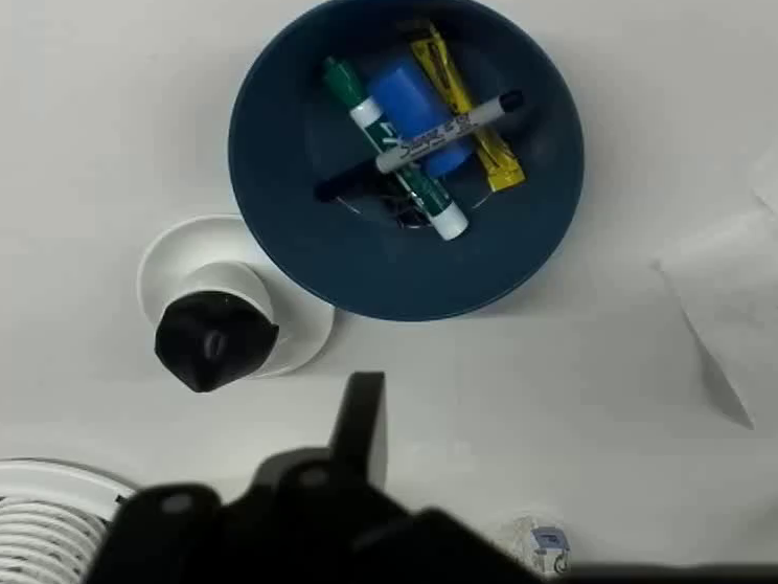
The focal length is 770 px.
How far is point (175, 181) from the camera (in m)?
0.453
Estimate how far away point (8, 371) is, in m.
0.526
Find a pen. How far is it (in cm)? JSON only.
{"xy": [509, 100], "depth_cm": 37.9}
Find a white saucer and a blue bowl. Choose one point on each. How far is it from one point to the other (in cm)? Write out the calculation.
White saucer: at (207, 240), depth ≈ 45.6 cm
Blue bowl: at (392, 273), depth ≈ 44.6 cm
Offset in the image plane ≈ 11.3 cm
Depth offset = 45.6 - 44.6 = 1.0 cm
Total distance = √(offset in the image plane² + depth offset²) = √(11.3² + 1.0²) = 11.3 cm
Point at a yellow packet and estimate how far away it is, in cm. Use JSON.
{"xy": [500, 161], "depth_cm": 42.4}
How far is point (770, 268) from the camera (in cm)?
48.9
